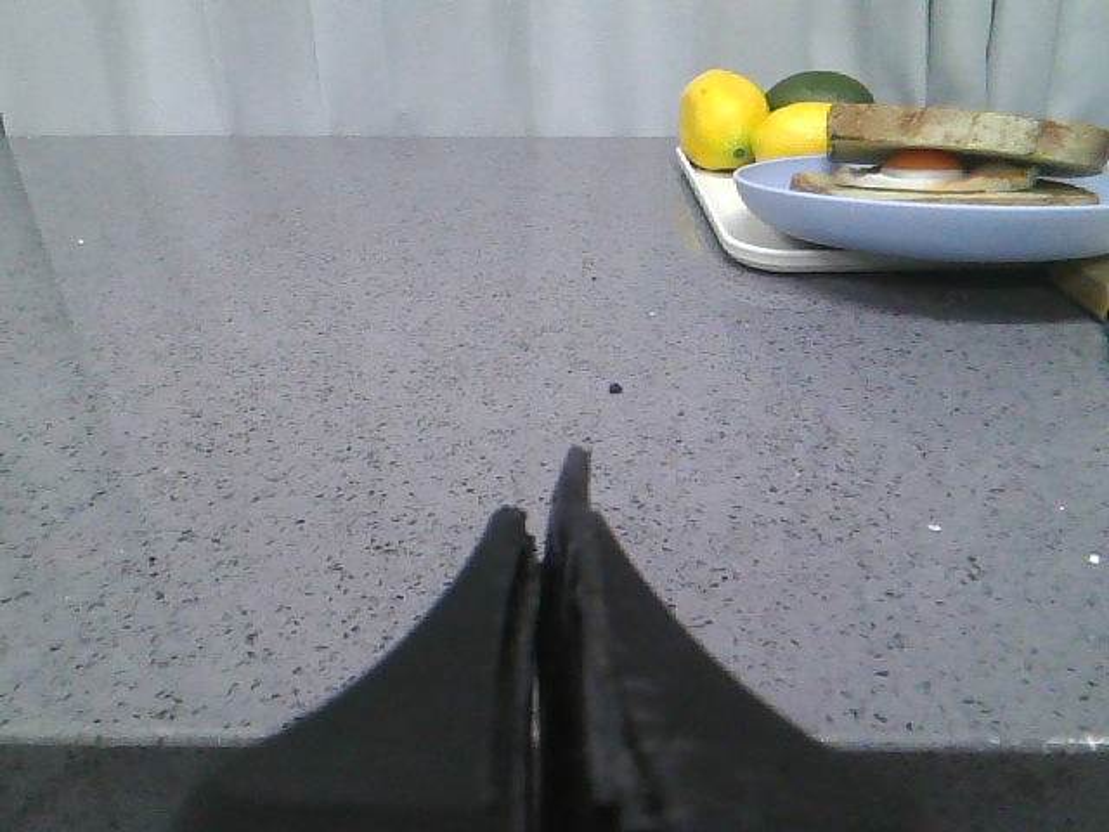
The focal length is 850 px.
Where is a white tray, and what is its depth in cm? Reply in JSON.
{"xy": [759, 247], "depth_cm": 47.7}
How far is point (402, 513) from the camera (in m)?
0.272
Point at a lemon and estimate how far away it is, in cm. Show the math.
Pixel: (725, 104)
Opposite edges: (705, 166), (734, 74)
Size in pixels = sqrt((734 - 705)^2 + (166 - 74)^2) = 96 px
Actual size ≈ 6.9 cm
Depth = focal length * actual size / size in pixels = 850 * 6.9 / 96 = 61.1 cm
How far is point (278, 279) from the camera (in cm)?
45.9
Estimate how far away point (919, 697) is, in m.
0.206
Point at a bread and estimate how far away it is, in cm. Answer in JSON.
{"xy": [863, 130], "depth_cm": 44.0}
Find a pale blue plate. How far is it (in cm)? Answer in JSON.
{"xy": [903, 229], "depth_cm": 38.2}
